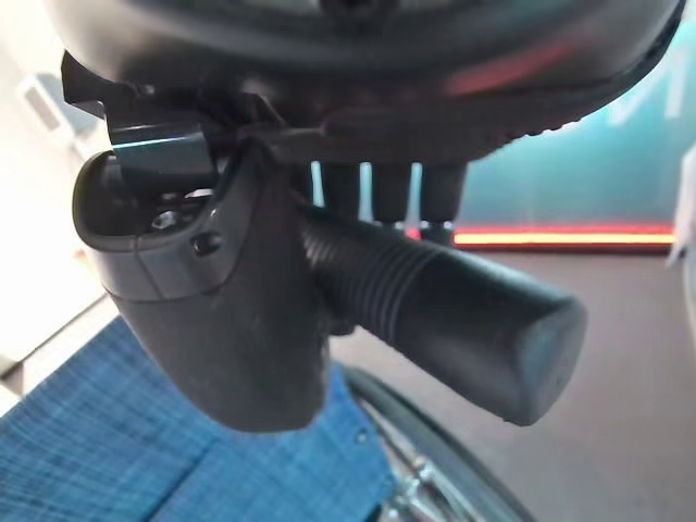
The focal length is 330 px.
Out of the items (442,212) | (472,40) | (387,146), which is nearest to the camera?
(472,40)

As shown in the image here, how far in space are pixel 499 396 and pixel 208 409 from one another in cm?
7.5

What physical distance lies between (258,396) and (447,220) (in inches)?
3.74

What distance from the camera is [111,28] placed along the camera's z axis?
0.044 meters

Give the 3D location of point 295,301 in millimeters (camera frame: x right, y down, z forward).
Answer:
(-13, 7, 81)

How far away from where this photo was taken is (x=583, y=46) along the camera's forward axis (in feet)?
0.152

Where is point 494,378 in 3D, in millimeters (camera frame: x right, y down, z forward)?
(33, 24, 75)

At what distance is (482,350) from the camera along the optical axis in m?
0.075

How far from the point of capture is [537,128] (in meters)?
0.062

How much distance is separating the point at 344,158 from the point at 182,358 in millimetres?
59

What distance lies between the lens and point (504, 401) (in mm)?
76

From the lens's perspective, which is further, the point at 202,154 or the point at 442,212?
the point at 442,212

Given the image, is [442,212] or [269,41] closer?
[269,41]

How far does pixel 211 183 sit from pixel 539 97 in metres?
0.059

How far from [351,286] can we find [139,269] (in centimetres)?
4.8

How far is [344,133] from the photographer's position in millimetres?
63

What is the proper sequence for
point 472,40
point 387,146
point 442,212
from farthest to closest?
point 442,212
point 387,146
point 472,40

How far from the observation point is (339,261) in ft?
0.294

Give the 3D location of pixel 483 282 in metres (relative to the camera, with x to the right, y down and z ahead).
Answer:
(0.033, 0.002, 0.079)

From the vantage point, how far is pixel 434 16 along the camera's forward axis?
43 mm

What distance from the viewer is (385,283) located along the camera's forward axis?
0.083m
